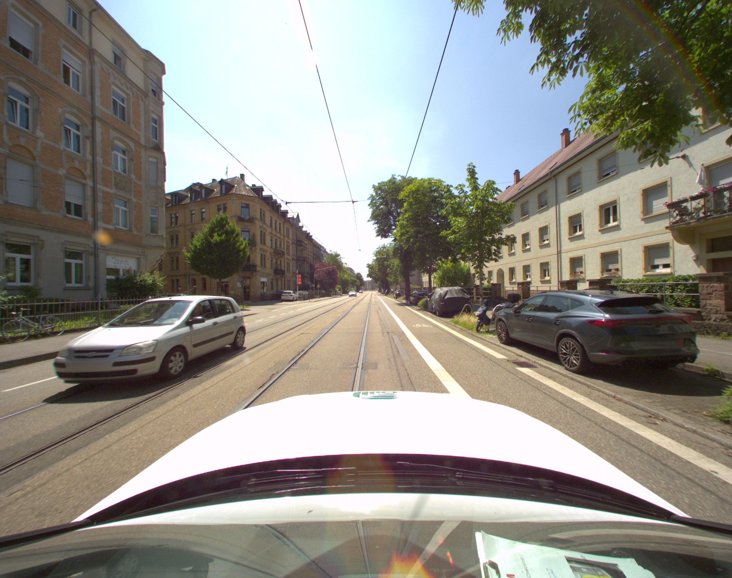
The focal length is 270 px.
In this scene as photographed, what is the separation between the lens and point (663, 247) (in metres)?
13.9

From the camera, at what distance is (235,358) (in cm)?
628

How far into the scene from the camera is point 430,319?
14.9m

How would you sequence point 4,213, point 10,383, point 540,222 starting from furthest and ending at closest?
point 540,222, point 4,213, point 10,383

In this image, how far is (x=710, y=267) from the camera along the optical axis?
1199 cm

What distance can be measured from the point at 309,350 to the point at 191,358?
2572 mm

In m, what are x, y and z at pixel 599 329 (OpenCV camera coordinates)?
(3.88, 0.71, 4.66)

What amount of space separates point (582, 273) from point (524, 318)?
1707 centimetres

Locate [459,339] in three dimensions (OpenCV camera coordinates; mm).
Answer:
(2818, 1642, 8741)

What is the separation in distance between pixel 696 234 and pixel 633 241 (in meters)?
2.97

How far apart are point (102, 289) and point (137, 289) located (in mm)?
3541

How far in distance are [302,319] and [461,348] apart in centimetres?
978

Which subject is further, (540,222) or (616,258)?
(540,222)

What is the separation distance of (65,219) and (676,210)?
3150cm

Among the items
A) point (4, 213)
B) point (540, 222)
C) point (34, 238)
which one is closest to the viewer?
point (4, 213)

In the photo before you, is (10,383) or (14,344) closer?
(10,383)

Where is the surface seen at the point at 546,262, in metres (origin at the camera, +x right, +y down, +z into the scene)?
(14.72, -2.07, 23.02)

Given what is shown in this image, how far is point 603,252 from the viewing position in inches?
681

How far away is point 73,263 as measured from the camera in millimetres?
16183

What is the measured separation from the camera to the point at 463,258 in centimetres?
2039

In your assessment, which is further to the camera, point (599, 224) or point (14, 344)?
point (599, 224)

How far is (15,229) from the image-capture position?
13353 millimetres

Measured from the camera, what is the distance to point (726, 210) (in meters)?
10.7
